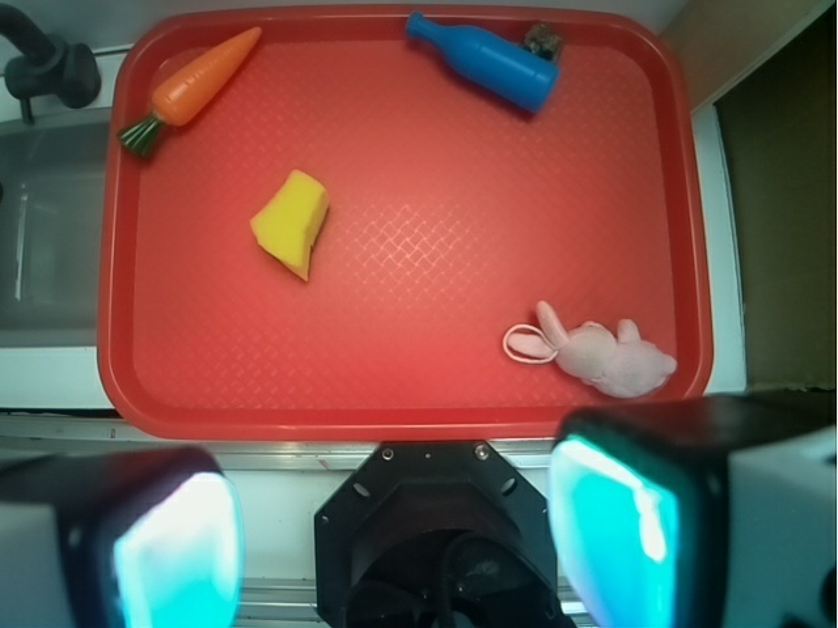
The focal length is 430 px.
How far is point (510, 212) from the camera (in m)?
0.303
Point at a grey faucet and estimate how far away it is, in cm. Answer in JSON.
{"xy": [45, 66], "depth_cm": 26.7}
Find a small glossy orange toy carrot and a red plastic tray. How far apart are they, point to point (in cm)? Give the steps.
Small glossy orange toy carrot: pixel (198, 81), depth ≈ 28.9 cm
Red plastic tray: pixel (394, 394), depth ≈ 29.1 cm
Difference across the image ≈ 25.6 cm
Depth difference = 29.1 - 28.9 = 0.2 cm
Straight-line distance = sqrt(difference across the image^2 + depth difference^2) = sqrt(25.6^2 + 0.2^2) = 25.6 cm
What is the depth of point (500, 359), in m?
0.294
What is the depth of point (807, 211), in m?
0.249
